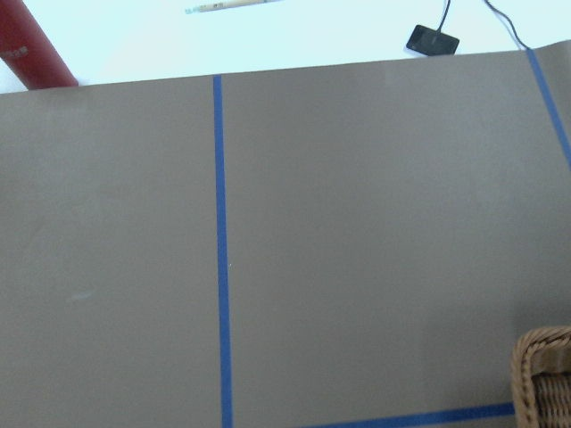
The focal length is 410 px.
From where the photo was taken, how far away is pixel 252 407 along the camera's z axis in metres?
0.38

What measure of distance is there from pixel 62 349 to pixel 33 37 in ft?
1.25

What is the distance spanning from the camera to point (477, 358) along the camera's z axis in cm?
39.0

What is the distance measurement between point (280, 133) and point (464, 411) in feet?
1.11

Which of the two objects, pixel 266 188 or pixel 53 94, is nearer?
pixel 266 188

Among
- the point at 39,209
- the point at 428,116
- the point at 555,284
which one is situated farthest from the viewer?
the point at 428,116

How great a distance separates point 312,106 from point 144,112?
199 mm

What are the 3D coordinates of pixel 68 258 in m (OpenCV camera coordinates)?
(-0.224, 0.044, 0.427)

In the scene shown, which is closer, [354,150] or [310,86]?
[354,150]

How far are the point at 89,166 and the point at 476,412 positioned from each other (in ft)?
1.53

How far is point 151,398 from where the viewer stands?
38.1cm

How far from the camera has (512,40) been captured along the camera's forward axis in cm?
66.0

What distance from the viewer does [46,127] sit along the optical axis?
1.581 feet

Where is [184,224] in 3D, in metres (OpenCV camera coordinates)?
(-0.108, 0.009, 0.441)

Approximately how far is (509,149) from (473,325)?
0.692 feet

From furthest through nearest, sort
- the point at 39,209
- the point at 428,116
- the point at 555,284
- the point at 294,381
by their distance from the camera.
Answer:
1. the point at 428,116
2. the point at 39,209
3. the point at 555,284
4. the point at 294,381

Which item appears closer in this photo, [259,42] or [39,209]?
[39,209]

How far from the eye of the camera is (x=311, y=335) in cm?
40.0

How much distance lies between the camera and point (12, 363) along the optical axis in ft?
1.28

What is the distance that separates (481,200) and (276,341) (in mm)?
268

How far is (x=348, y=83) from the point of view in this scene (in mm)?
505

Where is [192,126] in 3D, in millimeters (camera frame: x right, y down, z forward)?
(-109, -105, 483)

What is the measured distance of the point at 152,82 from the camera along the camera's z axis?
50.6 centimetres
